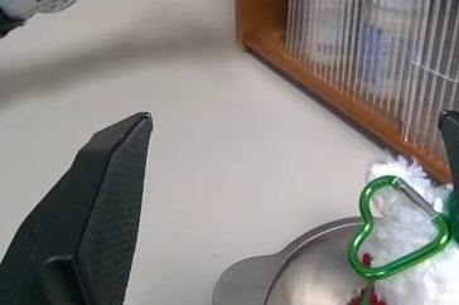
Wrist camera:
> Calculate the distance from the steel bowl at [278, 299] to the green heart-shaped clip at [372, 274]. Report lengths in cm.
7.4
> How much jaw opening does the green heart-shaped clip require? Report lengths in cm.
3.7
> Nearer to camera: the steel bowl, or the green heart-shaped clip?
green heart-shaped clip
